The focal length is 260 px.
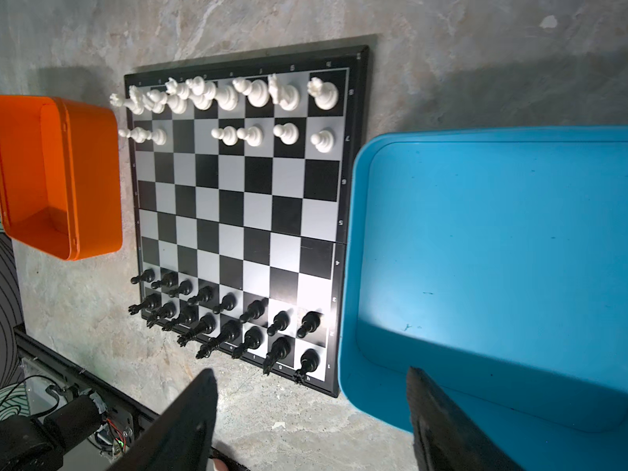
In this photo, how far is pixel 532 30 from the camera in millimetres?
169

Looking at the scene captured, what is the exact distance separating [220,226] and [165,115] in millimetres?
129

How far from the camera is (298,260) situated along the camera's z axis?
0.806ft

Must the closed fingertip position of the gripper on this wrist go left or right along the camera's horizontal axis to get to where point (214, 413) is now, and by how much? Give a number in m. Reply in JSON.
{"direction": "left", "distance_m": 0.033}

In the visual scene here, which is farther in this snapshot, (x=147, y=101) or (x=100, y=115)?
(x=100, y=115)

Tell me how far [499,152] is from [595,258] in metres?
0.087

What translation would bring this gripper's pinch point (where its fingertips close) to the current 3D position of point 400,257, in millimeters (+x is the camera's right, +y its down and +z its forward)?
(74, -33, 127)

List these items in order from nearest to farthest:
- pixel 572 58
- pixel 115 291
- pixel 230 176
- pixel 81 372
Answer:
pixel 572 58, pixel 230 176, pixel 115 291, pixel 81 372

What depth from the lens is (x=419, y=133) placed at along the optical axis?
0.497 ft

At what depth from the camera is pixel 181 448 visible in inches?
2.94

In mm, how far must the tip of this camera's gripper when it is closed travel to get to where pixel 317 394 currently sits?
216

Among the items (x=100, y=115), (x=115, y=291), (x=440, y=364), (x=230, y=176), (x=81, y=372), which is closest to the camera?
(x=440, y=364)

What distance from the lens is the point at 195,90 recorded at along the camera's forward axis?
21.1 cm

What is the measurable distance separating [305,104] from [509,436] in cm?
27.2

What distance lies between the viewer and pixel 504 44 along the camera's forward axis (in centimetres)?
17.6

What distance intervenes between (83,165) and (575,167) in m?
0.466

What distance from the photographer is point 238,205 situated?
0.859 feet

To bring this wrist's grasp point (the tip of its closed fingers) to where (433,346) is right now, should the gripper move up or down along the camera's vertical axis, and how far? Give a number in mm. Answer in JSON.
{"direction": "down", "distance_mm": 37}

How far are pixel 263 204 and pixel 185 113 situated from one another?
126 mm

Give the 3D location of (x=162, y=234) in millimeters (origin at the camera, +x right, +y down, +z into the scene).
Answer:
(-181, -1, 314)

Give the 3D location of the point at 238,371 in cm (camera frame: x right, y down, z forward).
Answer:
(-9.2, 15.5, 32.3)

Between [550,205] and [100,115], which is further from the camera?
[100,115]

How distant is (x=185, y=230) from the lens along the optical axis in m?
0.296

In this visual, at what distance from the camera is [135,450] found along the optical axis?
2.49 inches

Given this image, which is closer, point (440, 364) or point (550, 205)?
point (550, 205)

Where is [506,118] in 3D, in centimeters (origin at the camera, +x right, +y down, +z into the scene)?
(13.1, -7.5, 18.2)

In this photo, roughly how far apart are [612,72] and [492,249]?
0.117m
